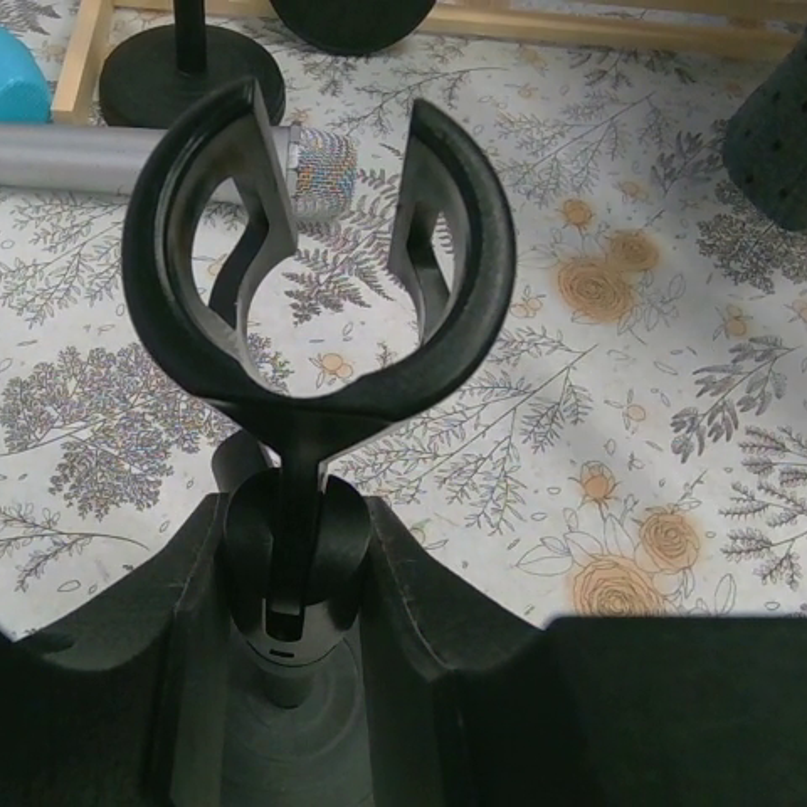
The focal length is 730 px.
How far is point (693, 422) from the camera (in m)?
0.350
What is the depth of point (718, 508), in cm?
32.8
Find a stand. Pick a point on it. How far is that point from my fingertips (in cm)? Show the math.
Where the fingertips would meet: pixel (302, 502), depth ≈ 14.9 cm
Stand: pixel (182, 59), depth ≈ 41.1 cm
Ahead = object depth − fingertip depth = 41.1 − 14.9 = 26.2 cm
Right of the fingertips ≈ -7.2 cm
Down from the fingertips ≈ -22.0 cm
Distance = √(ahead² + right² + down²) = √(26.2² + (-7.2)² + (-22.0)²) = 35.0 cm
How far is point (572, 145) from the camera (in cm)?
44.6
